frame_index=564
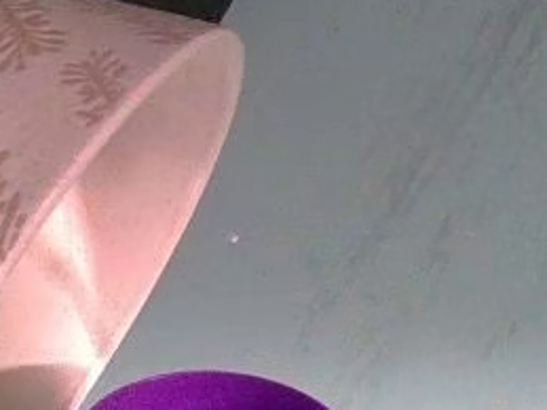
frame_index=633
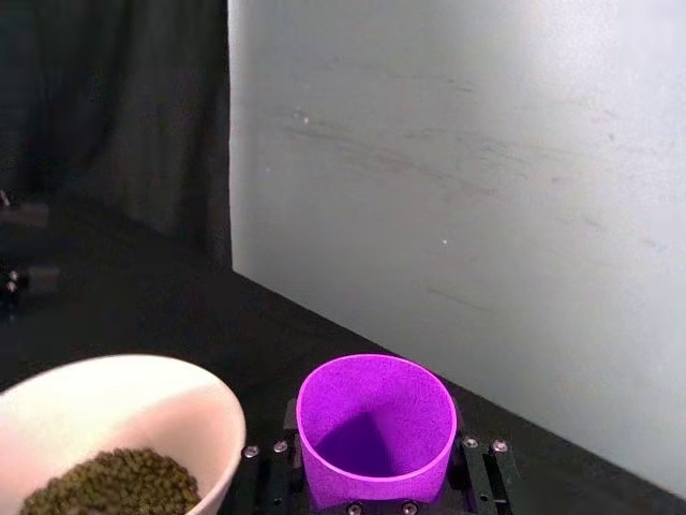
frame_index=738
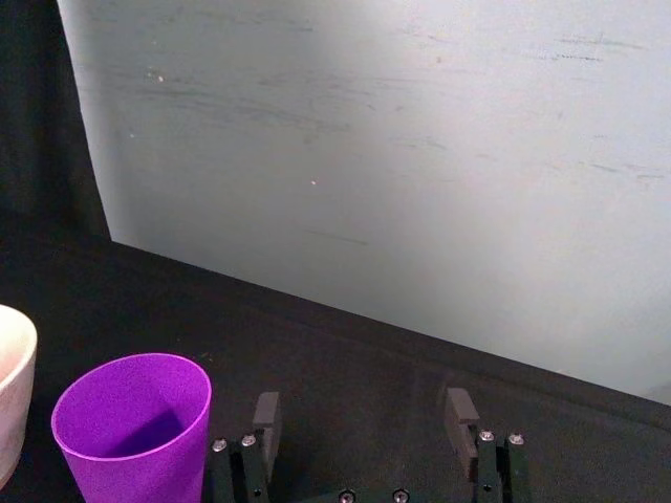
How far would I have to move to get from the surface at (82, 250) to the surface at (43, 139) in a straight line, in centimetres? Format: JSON {"value_cm": 42}
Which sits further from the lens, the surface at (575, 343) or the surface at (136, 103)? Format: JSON {"value": "surface at (136, 103)"}
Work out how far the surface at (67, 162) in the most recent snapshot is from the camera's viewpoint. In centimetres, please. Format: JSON {"value_cm": 77}
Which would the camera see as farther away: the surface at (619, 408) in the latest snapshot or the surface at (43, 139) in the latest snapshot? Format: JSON {"value": "surface at (43, 139) in the latest snapshot"}
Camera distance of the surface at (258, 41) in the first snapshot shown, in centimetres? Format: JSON {"value_cm": 77}
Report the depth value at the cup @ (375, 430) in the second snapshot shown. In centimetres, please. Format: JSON {"value_cm": 17}
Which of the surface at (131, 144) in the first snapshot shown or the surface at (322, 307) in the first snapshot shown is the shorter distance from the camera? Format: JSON {"value": "surface at (131, 144) in the first snapshot shown"}
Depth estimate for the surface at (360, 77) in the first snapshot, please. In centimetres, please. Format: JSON {"value_cm": 77}
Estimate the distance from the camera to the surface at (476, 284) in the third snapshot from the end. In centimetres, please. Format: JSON {"value_cm": 75}
